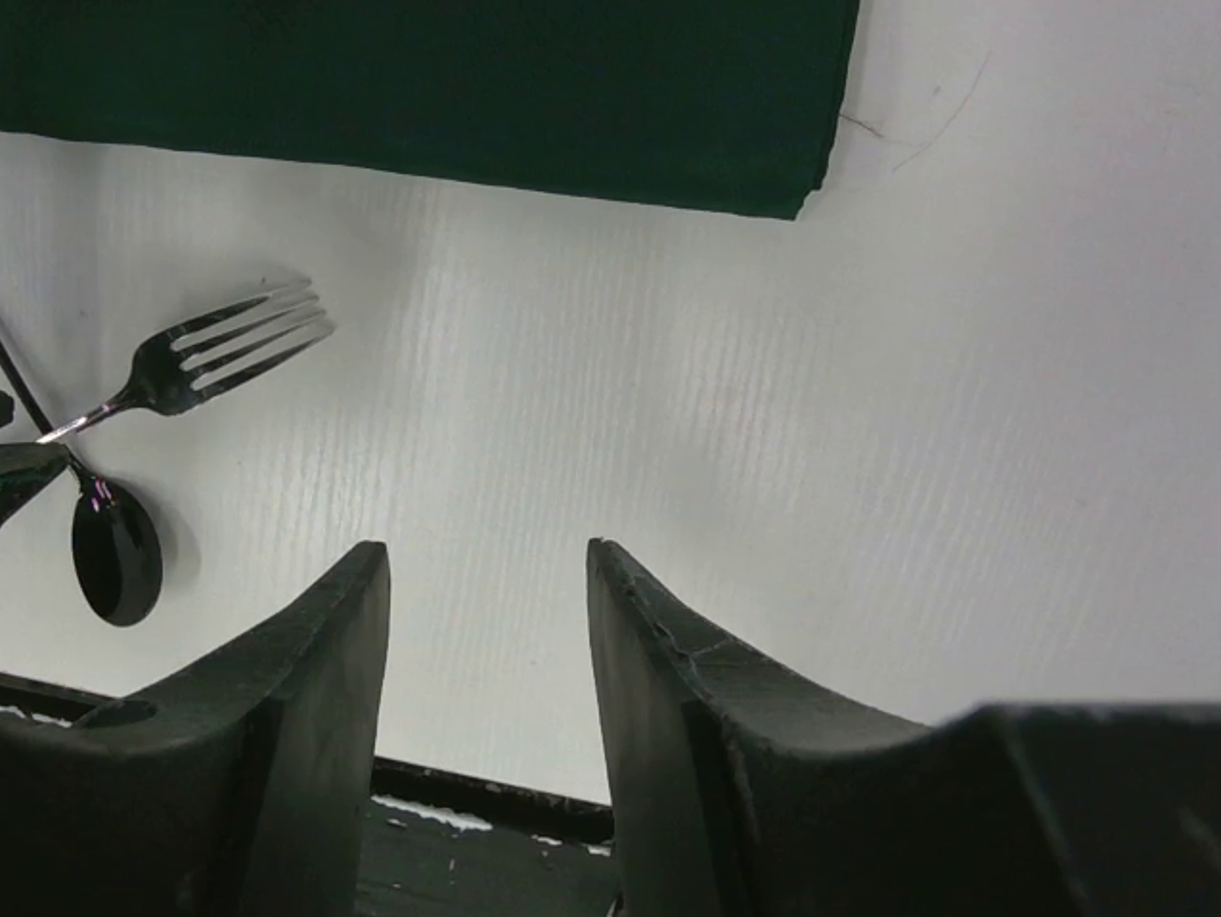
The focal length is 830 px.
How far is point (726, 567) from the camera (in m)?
0.276
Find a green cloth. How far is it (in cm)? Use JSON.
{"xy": [642, 100], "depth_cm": 23.6}
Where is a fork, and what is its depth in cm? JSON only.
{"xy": [219, 349], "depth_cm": 27.3}
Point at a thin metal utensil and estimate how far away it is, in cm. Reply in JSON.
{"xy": [117, 556], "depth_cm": 29.5}
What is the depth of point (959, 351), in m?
0.248
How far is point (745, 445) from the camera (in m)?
0.265
